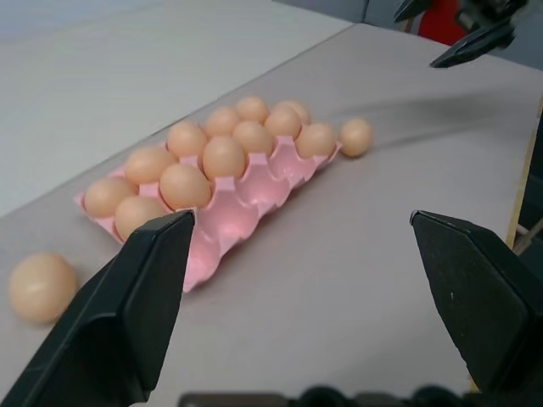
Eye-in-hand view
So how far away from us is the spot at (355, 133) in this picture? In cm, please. 36 cm
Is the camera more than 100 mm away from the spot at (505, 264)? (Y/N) N
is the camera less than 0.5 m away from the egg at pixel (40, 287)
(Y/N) Y
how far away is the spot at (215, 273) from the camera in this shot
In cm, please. 25 cm
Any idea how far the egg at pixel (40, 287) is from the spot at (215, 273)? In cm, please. 11 cm
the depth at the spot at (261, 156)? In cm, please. 30 cm
